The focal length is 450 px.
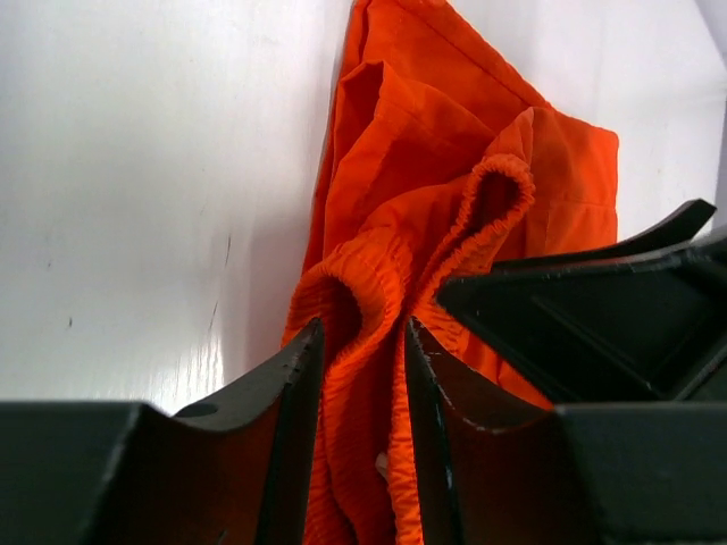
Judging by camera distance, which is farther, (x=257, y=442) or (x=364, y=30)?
(x=364, y=30)

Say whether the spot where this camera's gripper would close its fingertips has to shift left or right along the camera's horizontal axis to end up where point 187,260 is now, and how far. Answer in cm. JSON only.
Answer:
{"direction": "left", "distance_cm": 6.1}

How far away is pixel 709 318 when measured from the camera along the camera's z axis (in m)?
0.134

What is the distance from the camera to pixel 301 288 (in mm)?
160

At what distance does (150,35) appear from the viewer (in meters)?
0.142

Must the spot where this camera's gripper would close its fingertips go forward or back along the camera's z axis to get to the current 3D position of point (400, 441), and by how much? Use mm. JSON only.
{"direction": "forward", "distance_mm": 28}

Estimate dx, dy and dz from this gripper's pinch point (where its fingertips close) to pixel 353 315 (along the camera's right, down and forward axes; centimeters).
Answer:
(-0.3, -0.3, 2.3)

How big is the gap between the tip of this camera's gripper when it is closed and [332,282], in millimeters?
24

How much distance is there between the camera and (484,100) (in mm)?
242

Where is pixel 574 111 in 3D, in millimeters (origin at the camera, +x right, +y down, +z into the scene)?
(162, -129, 345)

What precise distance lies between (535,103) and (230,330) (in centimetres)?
22.4

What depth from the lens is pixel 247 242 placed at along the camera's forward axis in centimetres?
16.9

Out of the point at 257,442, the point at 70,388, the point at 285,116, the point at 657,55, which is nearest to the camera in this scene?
the point at 257,442

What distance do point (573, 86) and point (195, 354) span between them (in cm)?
33.7

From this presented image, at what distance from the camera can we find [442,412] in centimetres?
8.3

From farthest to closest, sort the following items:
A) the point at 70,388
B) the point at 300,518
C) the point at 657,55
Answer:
the point at 657,55
the point at 70,388
the point at 300,518

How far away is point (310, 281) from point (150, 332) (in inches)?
2.21

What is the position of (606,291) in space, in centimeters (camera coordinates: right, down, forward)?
(7.7, 0.5, 14.2)

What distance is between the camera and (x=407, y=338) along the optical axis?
14.2 cm

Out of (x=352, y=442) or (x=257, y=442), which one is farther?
(x=352, y=442)

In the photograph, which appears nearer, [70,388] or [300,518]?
[300,518]

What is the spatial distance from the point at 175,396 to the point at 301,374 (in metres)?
0.073

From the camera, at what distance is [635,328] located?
0.447ft

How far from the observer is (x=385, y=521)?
7.41 inches

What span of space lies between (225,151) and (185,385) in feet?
0.280

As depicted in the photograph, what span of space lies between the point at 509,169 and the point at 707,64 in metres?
0.631

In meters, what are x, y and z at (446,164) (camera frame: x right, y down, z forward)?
(0.040, -0.056, 0.221)
